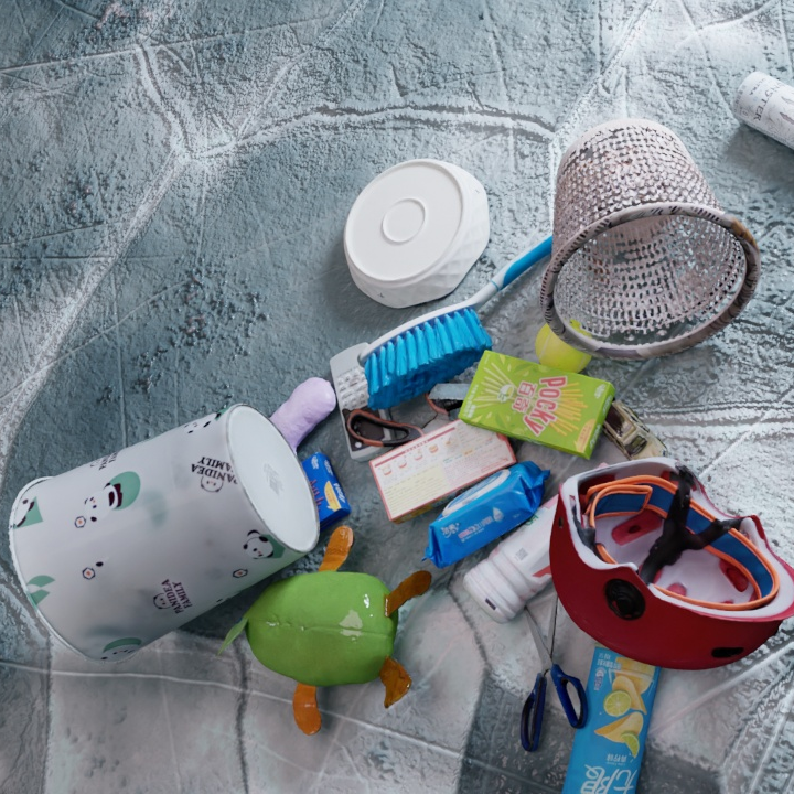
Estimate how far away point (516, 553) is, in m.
1.030
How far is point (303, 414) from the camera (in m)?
1.233
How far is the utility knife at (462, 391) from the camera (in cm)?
114.0
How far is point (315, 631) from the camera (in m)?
1.066
